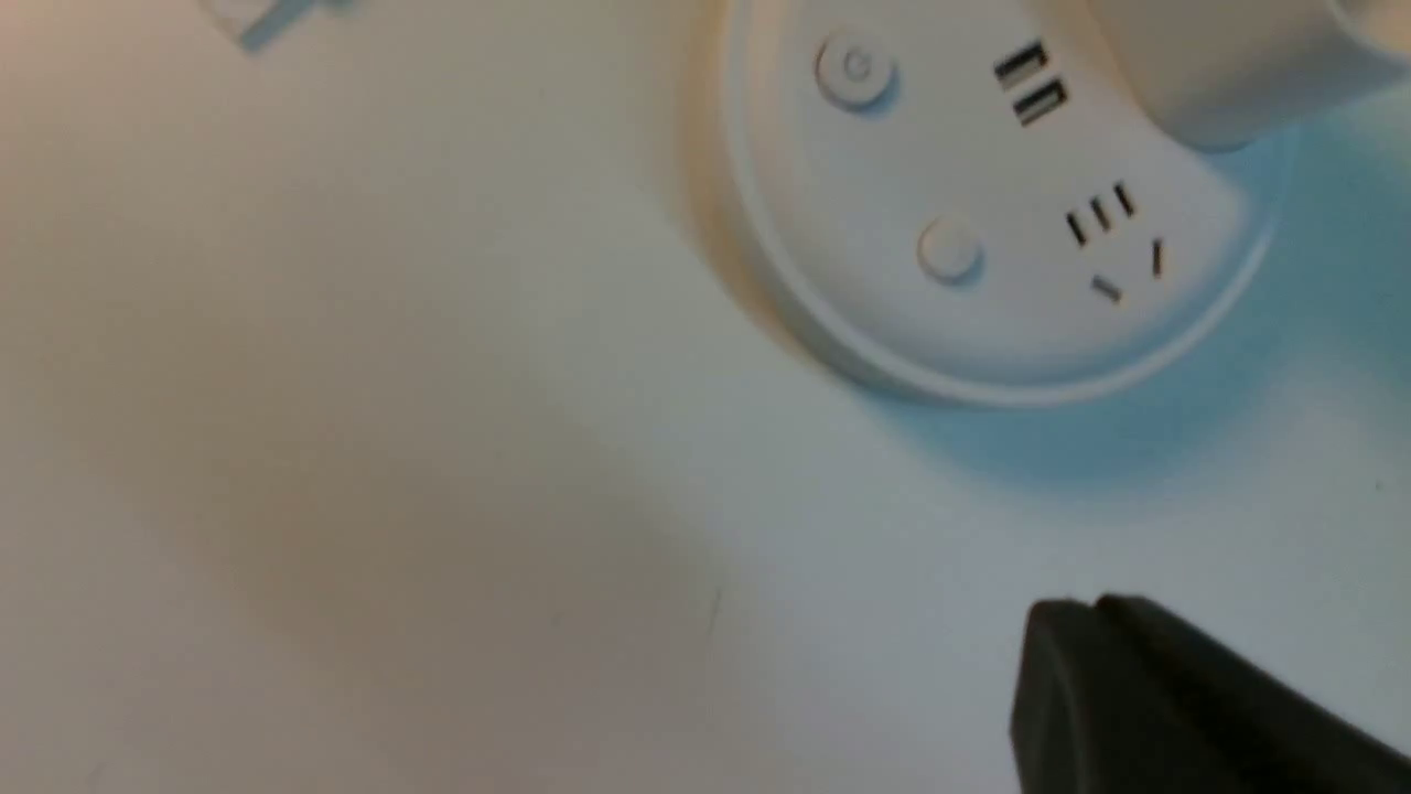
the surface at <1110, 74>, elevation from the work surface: 3.1 cm
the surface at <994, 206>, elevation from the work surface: 3.0 cm
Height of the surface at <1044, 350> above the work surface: 2.9 cm
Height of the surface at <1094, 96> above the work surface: 3.0 cm
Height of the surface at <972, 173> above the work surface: 3.0 cm
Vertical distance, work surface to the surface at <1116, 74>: 3.2 cm
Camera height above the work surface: 23.3 cm
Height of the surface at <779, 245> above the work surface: 2.6 cm
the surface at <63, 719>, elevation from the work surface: 0.0 cm
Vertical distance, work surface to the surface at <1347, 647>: 0.0 cm
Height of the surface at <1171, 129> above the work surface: 3.4 cm
